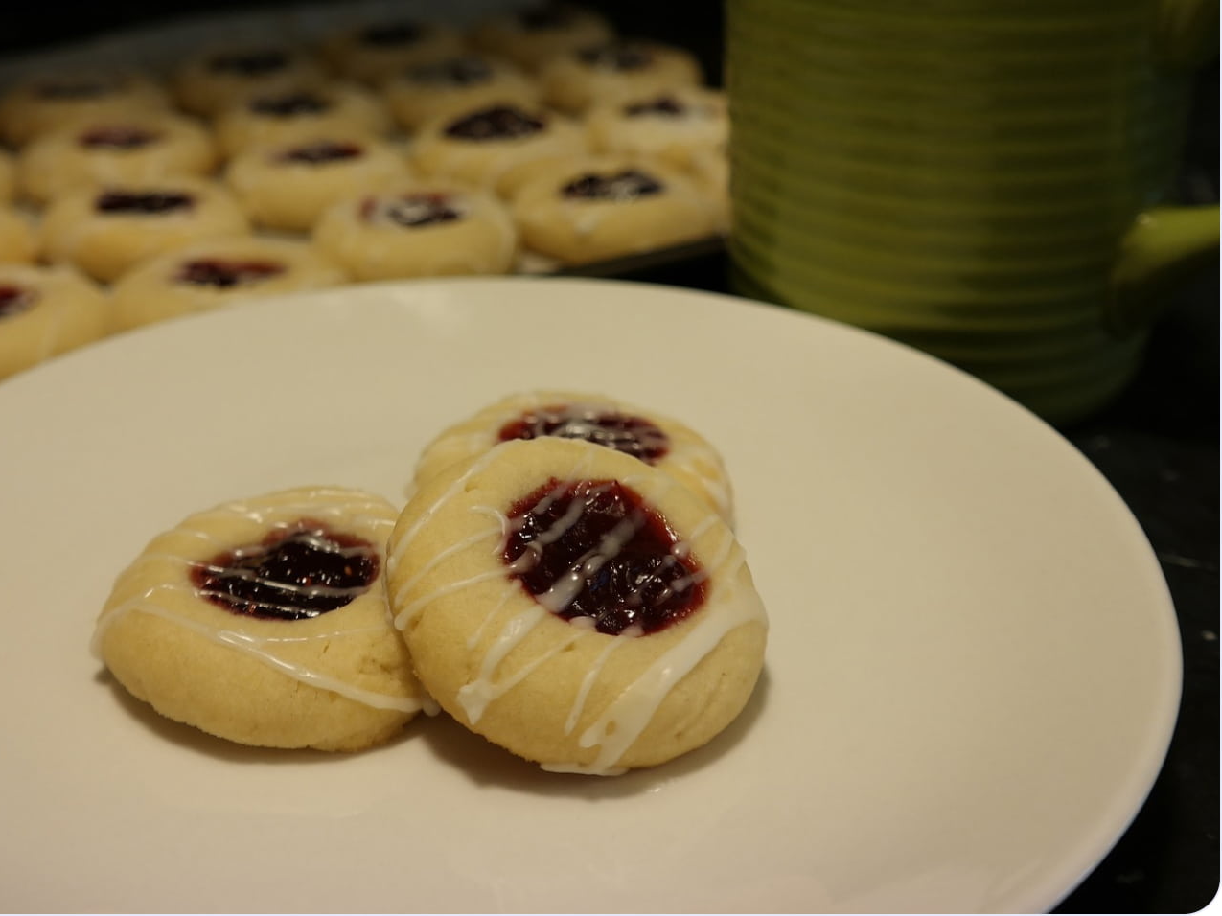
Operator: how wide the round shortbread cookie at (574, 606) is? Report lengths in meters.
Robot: around 0.050 metres
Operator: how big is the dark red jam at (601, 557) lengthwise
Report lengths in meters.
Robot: around 0.028 metres
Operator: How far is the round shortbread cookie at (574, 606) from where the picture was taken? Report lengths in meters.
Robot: around 0.260 metres
